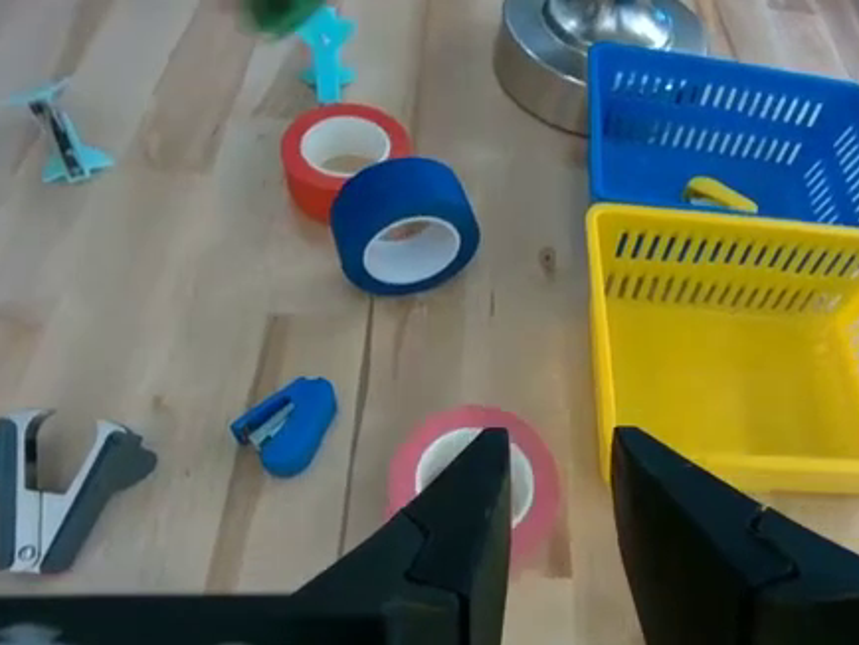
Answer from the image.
Would the pink tape roll at pixel (448, 432) have a bigger row number than the red roll at pixel (351, 131) in an image array where row 0 is the top?
A. yes
B. no
A. yes
To drag a selection box from the center of the pink tape roll at pixel (448, 432) to the center of the blue tape roll at pixel (400, 196) in top-origin pixel coordinates, would the y displacement be positive or negative?
A. positive
B. negative
B. negative
